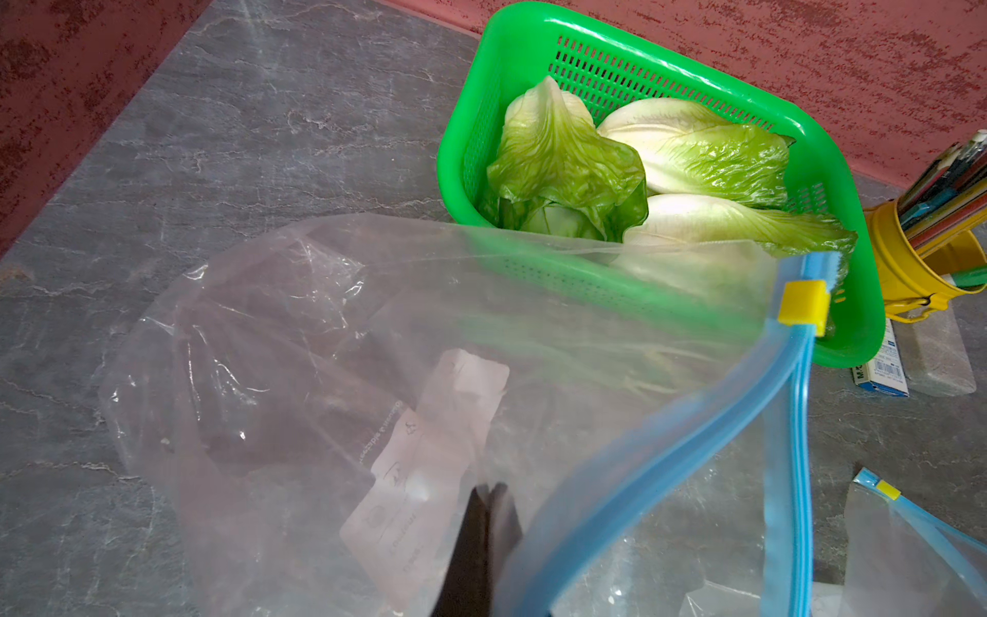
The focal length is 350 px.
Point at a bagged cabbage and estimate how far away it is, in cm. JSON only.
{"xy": [567, 178], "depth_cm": 24.7}
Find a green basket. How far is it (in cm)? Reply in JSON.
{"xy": [615, 69], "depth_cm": 35.5}
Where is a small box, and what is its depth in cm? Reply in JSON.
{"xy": [879, 376], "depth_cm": 36.5}
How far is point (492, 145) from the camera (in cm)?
33.1
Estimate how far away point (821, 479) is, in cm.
32.7
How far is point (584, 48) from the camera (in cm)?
34.6
